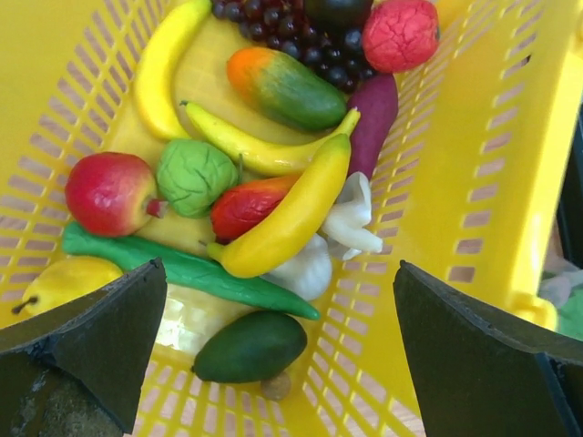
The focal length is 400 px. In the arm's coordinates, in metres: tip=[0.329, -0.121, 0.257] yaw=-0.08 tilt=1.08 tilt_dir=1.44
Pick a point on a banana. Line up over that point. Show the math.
Banana: pixel (181, 23)
Going straight down, the gripper lands at: (257, 284)
Gap right in the image ≈ -0.080 m
Gap up in the image ≈ 0.247 m
Image right, in the arm's axes = (cos(yaw), sin(yaw)) = (cos(-0.08), sin(-0.08)) = (0.997, -0.080)
Image up, in the arm's axes = (-sin(yaw), cos(yaw)) = (0.080, 0.997)
Move = gap right × image right + gap up × image up = -0.080 × (0.997, -0.080) + 0.247 × (0.080, 0.997) = (-0.060, 0.253) m
New position = tip + move = (0.329, -0.121) + (-0.060, 0.253) = (0.269, 0.132) m
Length of the move = √((-0.060)² + 0.253²) = 0.260 m
Lined up before the move (within 0.02 m)? 0.260 ≥ 0.02, so no
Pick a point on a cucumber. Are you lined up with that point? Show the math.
Cucumber: pixel (195, 272)
Going straight down, the gripper lands at: (257, 284)
Gap right in the image ≈ -0.055 m
Gap up in the image ≈ 0.010 m
Image right, in the arm's axes = (cos(yaw), sin(yaw)) = (cos(-0.08), sin(-0.08)) = (0.997, -0.080)
Image up, in the arm's axes = (-sin(yaw), cos(yaw)) = (0.080, 0.997)
Move = gap right × image right + gap up × image up = -0.055 × (0.997, -0.080) + 0.010 × (0.080, 0.997) = (-0.054, 0.014) m
New position = tip + move = (0.329, -0.121) + (-0.054, 0.014) = (0.275, -0.107) m
Length of the move = √((-0.054)² + 0.014²) = 0.056 m
Lined up (within 0.02 m)? 0.056 ≥ 0.02, so no
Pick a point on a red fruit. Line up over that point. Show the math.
Red fruit: pixel (111, 200)
Going straight down, the gripper lands at: (257, 284)
Gap right in the image ≈ -0.118 m
Gap up in the image ≈ 0.062 m
Image right, in the arm's axes = (cos(yaw), sin(yaw)) = (cos(-0.08), sin(-0.08)) = (0.997, -0.080)
Image up, in the arm's axes = (-sin(yaw), cos(yaw)) = (0.080, 0.997)
Move = gap right × image right + gap up × image up = -0.118 × (0.997, -0.080) + 0.062 × (0.080, 0.997) = (-0.113, 0.071) m
New position = tip + move = (0.329, -0.121) + (-0.113, 0.071) = (0.216, -0.050) m
Length of the move = √((-0.113)² + 0.071²) = 0.133 m
Lined up before the move (within 0.02 m)? 0.133 ≥ 0.02, so no
